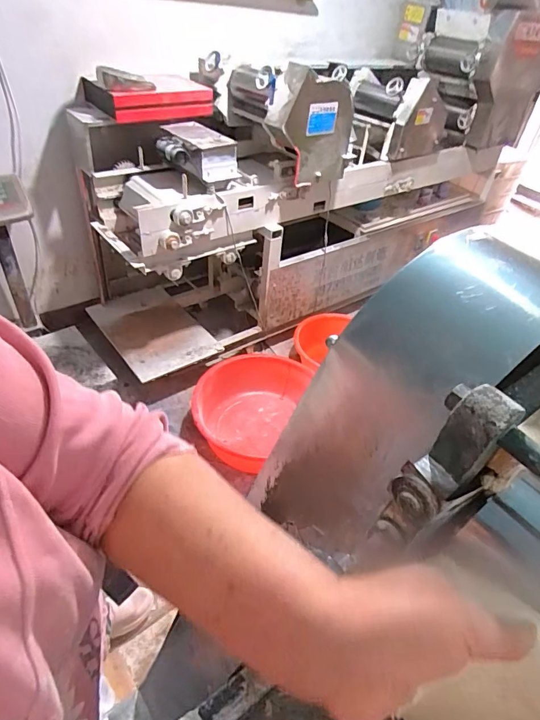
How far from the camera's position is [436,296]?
1.143 ft

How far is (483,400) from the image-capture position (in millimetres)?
267

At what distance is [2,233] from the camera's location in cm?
162.0

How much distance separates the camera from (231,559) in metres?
0.242

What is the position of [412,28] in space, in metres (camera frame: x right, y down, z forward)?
(0.749, -1.744, 2.278)

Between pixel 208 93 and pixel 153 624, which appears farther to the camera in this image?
pixel 208 93

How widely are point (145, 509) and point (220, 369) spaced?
5.516 ft

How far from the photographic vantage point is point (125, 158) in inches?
63.61

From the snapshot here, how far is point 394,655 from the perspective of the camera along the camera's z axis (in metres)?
0.202

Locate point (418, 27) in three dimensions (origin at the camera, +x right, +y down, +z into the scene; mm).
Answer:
(778, -1739, 2267)

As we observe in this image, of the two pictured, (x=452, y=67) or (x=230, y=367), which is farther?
(x=452, y=67)

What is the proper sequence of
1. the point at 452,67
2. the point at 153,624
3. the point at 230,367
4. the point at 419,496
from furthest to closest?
the point at 452,67, the point at 230,367, the point at 153,624, the point at 419,496

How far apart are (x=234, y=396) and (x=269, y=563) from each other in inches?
67.30

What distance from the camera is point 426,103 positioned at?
1993mm

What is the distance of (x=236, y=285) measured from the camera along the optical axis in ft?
7.469

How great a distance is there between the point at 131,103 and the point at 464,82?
69.65 inches

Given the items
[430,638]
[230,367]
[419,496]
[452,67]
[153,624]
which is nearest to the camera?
[430,638]

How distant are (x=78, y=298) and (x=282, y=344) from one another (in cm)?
104.2

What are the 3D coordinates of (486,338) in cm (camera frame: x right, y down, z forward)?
(16.0, -1.6, 32.1)

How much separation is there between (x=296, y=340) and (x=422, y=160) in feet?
4.036

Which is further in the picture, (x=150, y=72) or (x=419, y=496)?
(x=150, y=72)

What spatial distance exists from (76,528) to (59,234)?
192.8 centimetres

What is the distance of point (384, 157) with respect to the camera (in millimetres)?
2110
